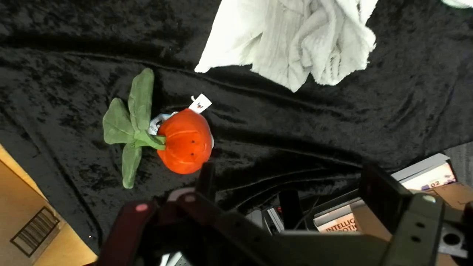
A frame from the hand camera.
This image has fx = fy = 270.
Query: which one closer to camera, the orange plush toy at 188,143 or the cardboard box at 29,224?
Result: The orange plush toy
